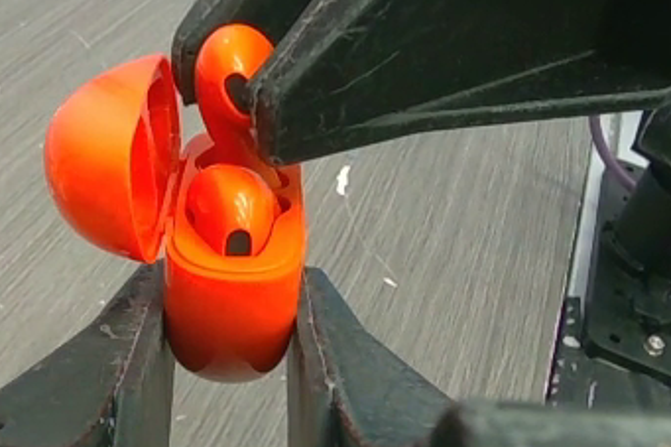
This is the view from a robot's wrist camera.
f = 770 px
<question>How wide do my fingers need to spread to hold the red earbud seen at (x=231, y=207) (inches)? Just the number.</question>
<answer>0.6</answer>
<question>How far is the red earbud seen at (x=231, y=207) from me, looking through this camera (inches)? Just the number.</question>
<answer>4.2</answer>
